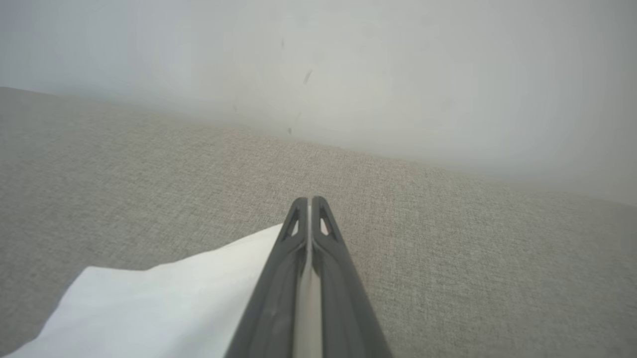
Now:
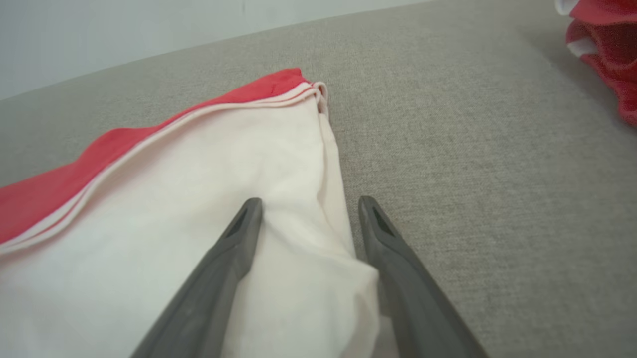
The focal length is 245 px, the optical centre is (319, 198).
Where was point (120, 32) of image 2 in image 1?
[158, 55]
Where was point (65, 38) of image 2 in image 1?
[93, 38]
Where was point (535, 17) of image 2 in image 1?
out of view
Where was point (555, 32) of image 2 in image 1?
out of view
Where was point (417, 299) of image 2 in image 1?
on the gripper
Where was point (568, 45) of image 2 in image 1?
out of view
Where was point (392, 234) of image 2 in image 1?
on the gripper
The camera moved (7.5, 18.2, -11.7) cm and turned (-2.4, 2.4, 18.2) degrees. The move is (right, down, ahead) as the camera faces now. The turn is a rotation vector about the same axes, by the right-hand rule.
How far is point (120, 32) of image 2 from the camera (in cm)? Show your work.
Match in image 1: (158, 55)
Lens distortion: too large to triangulate
Estimated depth ≈ 45.6 cm
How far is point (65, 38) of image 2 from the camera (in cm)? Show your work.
Match in image 1: (93, 38)
Lens distortion: too large to triangulate
Estimated depth ≈ 45.6 cm
